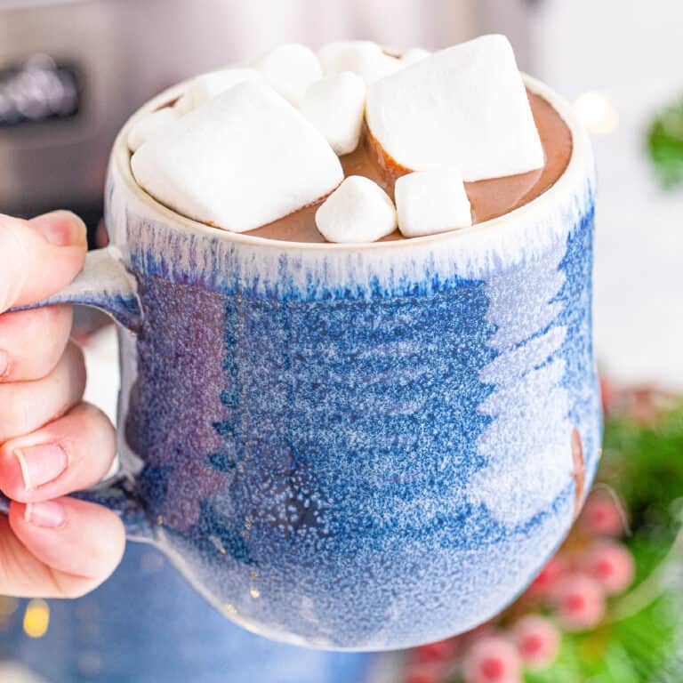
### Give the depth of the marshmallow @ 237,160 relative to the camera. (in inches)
11.5

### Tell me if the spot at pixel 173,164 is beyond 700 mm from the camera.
no

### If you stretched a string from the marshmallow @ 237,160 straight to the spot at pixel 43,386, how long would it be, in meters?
0.070

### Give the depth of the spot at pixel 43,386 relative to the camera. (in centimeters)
32.6

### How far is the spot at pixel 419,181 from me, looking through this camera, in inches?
11.1

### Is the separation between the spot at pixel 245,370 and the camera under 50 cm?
yes

